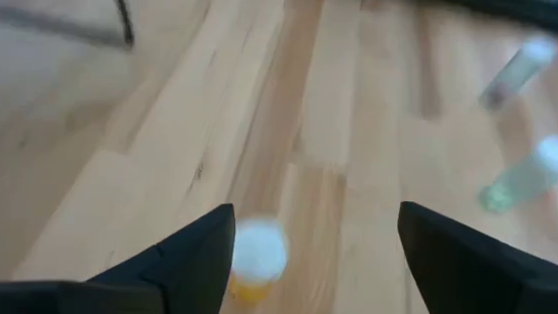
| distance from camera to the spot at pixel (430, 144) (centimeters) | 27.5 |
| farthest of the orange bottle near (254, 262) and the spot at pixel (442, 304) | orange bottle near (254, 262) |
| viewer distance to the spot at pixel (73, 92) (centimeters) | 25.4 |
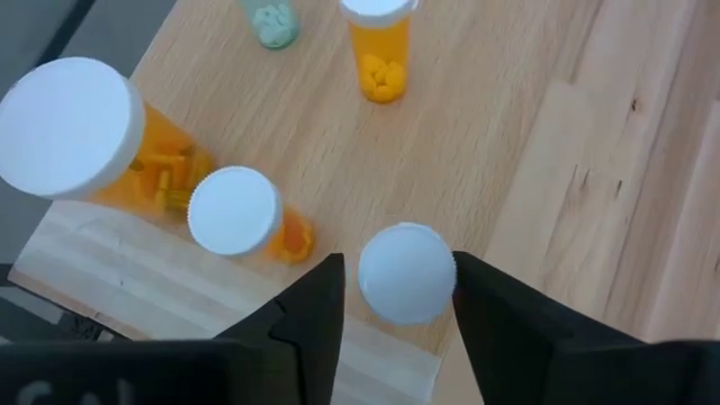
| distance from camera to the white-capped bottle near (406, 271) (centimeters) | 8.8 |
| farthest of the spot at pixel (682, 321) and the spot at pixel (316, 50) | spot at pixel (682, 321) |
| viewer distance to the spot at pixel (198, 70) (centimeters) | 18.8 |
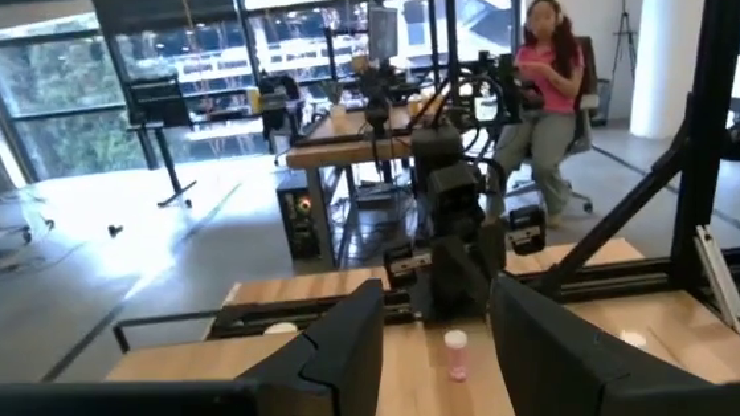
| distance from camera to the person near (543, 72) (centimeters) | 235.6 |
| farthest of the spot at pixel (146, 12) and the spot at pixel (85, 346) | spot at pixel (146, 12) |
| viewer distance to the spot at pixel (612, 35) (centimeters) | 410.4 |
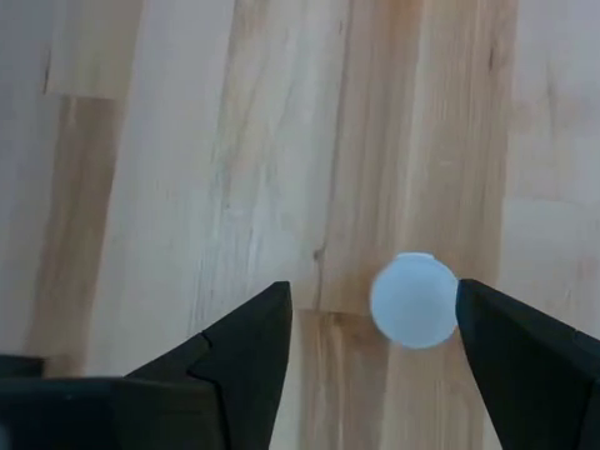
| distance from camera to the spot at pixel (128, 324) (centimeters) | 18.4 |
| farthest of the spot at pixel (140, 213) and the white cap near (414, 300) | spot at pixel (140, 213) |
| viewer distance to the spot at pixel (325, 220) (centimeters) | 17.9 |
